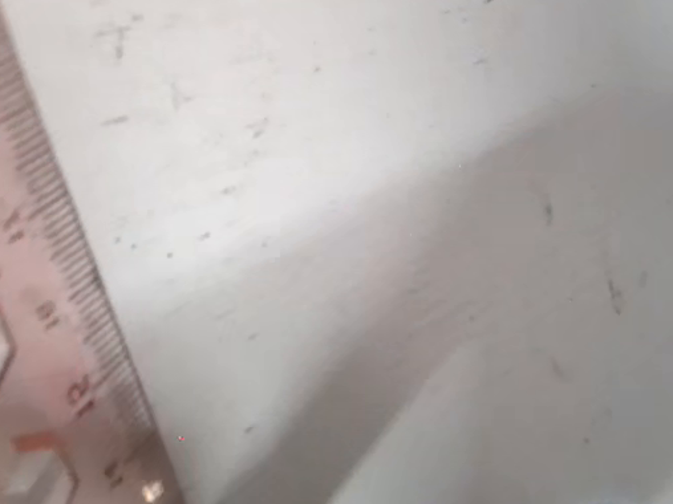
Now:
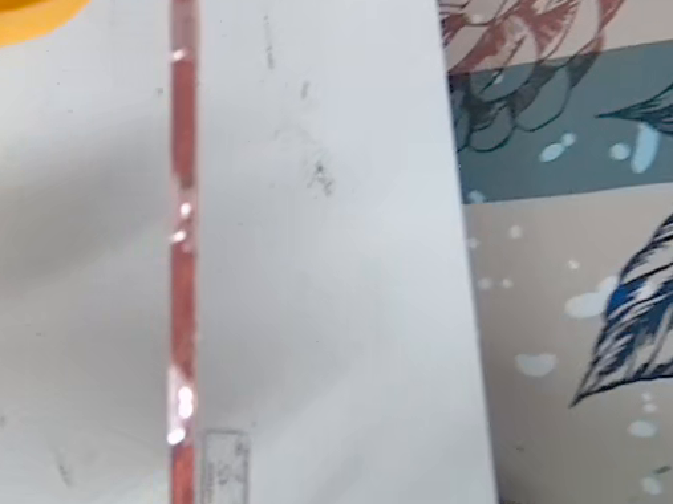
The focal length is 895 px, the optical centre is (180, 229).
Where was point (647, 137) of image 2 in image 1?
out of view
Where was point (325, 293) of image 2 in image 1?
out of view
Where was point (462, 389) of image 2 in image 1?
out of view
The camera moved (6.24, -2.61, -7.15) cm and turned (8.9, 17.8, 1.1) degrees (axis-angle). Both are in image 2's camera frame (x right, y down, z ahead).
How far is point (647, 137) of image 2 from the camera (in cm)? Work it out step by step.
Match in image 1: out of view, so can't triangulate
Estimated depth ≈ 57.7 cm
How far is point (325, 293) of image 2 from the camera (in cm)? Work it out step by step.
Match in image 1: out of view, so can't triangulate
Estimated depth ≈ 40.6 cm
